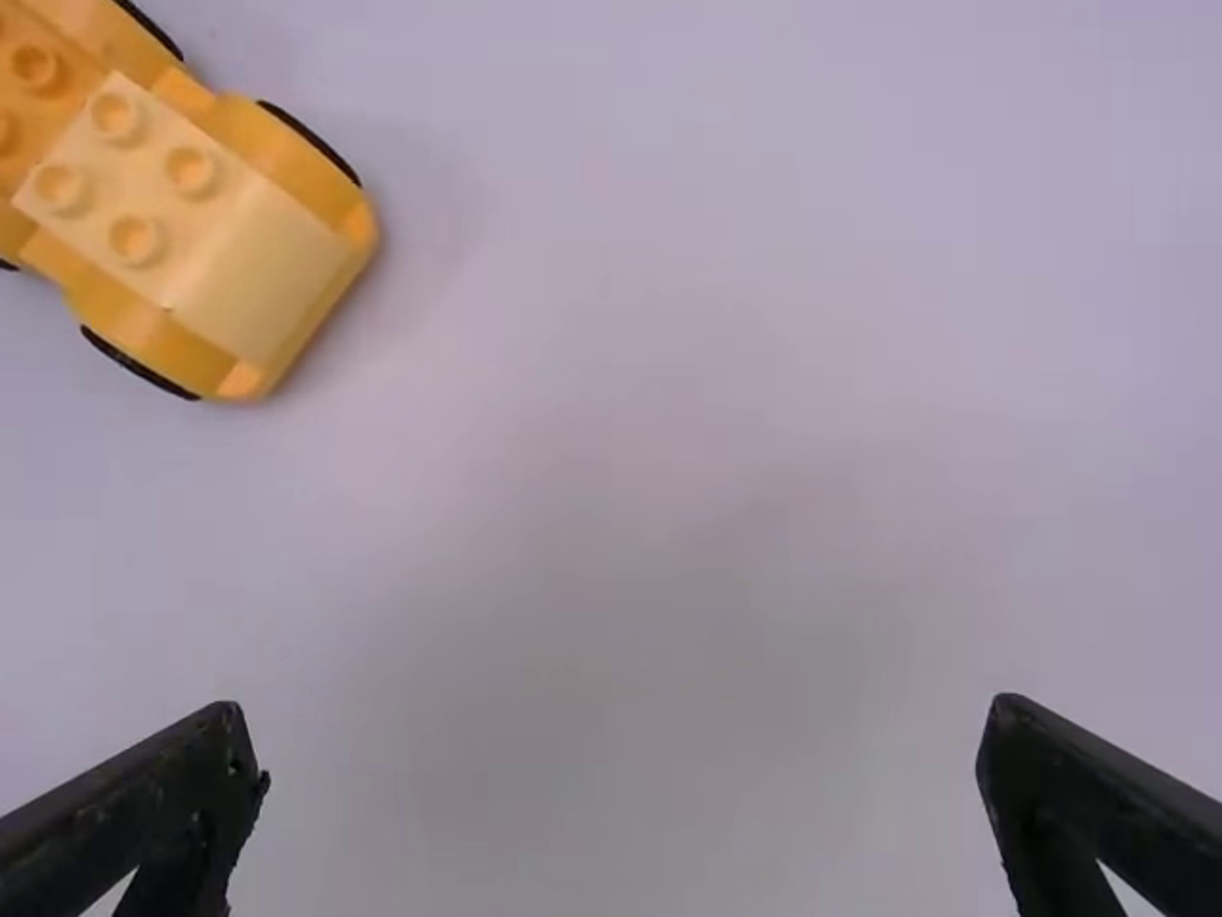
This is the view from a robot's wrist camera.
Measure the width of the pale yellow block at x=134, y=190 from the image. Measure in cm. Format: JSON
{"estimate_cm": 3.1}
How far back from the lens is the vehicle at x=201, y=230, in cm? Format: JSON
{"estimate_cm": 13.8}
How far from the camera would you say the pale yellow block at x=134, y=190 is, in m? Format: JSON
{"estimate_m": 0.135}
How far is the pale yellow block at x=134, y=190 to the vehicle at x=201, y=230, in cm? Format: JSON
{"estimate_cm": 1.3}
